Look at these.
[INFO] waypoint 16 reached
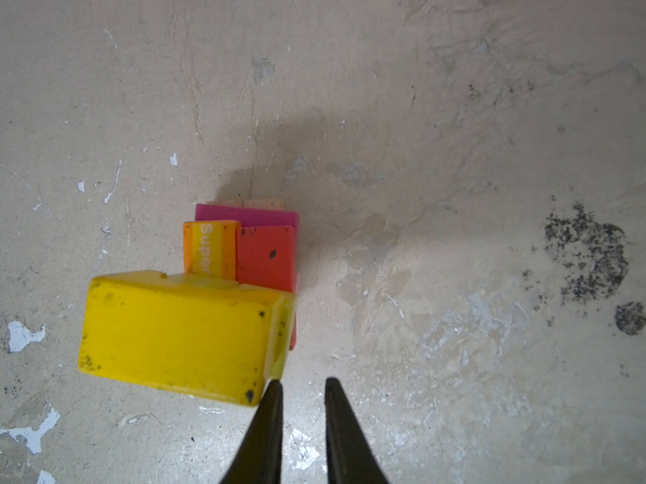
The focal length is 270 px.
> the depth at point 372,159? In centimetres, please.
18.4 centimeters
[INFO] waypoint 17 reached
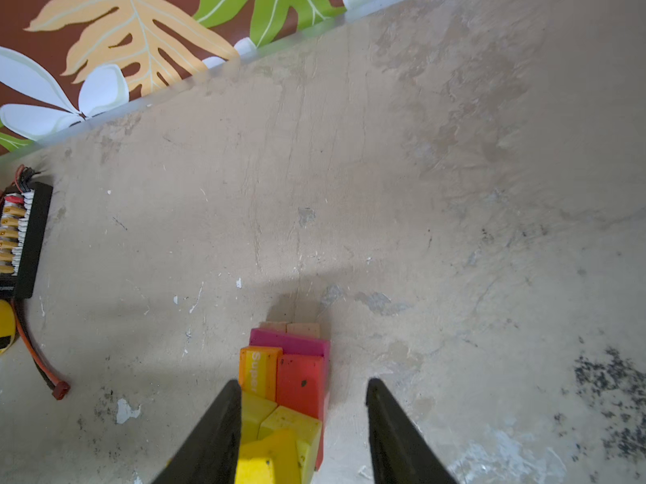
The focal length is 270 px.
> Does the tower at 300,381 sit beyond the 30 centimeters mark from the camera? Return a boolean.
false
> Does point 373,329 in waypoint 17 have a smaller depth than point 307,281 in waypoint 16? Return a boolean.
false
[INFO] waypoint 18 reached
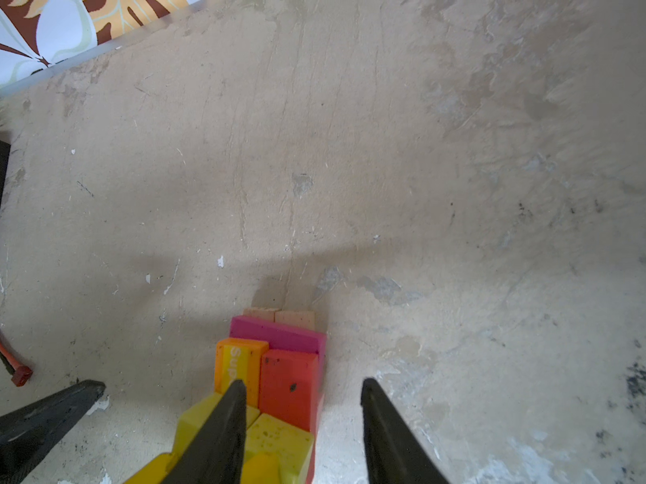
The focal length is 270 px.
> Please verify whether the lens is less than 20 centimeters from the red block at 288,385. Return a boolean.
true
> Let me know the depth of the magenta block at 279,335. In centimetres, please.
16.1 centimeters
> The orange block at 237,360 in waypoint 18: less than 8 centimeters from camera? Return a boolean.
false
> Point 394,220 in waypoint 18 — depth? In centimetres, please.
18.8 centimeters
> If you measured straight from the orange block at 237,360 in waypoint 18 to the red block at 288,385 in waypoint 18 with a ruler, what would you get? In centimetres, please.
3.2 centimeters
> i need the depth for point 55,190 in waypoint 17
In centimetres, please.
33.4 centimeters
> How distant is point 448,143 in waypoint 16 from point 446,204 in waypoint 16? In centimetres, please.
3.7 centimeters
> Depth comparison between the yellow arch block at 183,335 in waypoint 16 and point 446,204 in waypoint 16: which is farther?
point 446,204 in waypoint 16
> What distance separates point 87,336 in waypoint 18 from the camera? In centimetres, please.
22.9 centimeters
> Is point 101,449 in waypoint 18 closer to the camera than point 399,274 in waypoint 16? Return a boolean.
false
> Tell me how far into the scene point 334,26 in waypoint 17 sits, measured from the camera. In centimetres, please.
28.6 centimeters
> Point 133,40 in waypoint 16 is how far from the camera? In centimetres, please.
18.6 centimeters
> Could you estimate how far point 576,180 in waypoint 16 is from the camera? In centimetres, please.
18.5 centimeters
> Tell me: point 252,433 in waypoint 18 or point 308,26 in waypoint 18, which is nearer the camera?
point 252,433 in waypoint 18
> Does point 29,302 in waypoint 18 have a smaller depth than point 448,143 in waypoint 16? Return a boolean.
false
